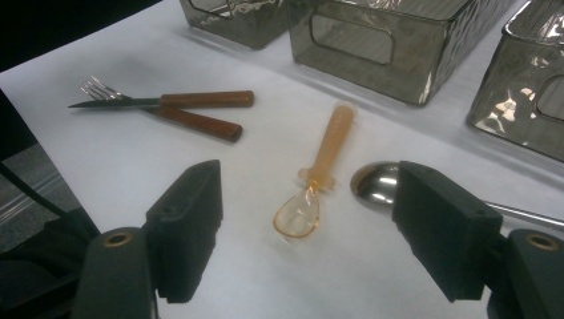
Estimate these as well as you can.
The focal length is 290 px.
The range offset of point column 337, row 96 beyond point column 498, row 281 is 210 mm.
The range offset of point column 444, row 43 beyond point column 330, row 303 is 43 mm.
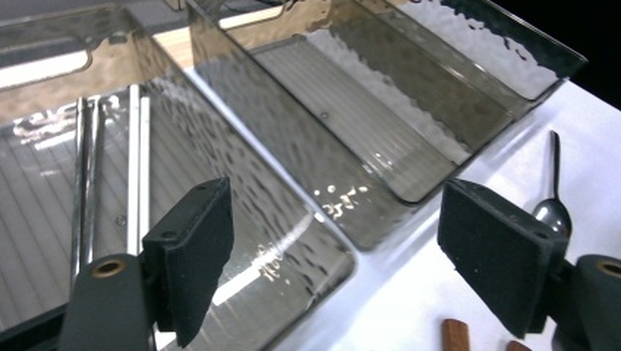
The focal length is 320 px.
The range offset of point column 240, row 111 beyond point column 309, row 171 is 44 mm.
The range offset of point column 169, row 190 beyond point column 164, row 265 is 175 mm.
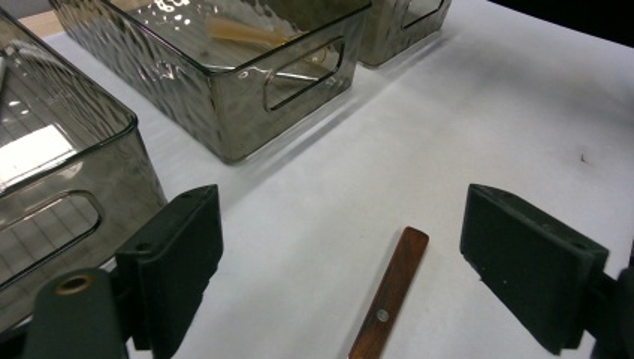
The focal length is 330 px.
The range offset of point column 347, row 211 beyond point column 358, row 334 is 56 mm.
